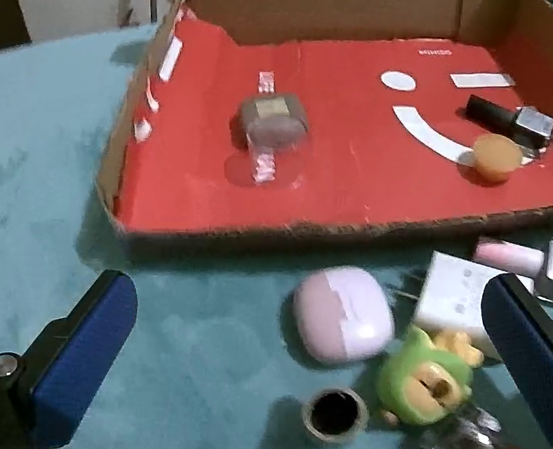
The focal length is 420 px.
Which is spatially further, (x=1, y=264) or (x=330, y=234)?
(x=1, y=264)

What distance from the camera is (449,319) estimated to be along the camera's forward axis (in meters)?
0.189

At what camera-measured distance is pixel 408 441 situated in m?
0.175

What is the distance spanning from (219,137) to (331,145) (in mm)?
83

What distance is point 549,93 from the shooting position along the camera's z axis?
31.2 centimetres

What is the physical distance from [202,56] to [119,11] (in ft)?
4.140

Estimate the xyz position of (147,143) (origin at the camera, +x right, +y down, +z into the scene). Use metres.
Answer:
(-0.087, -0.052, 0.270)

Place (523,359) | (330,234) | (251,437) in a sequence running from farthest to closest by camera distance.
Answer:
(330,234)
(251,437)
(523,359)

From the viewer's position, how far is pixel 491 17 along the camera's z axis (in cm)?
36.3

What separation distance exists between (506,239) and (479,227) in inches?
1.65

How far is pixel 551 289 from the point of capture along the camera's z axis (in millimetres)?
203

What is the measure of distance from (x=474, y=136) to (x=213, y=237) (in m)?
0.215

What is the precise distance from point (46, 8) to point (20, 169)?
139.4cm

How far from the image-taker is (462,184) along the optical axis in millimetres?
267

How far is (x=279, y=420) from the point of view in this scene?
188mm

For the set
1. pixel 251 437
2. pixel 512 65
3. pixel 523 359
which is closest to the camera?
pixel 523 359

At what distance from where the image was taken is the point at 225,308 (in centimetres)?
22.7

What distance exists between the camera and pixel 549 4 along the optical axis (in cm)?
29.5

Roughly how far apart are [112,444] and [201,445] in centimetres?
4.6

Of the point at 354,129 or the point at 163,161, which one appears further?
the point at 354,129

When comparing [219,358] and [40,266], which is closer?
[219,358]

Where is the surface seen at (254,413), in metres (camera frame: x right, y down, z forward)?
(-0.012, 0.092, 0.191)

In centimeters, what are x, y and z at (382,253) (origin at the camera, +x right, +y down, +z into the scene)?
(6.2, 1.8, 24.3)
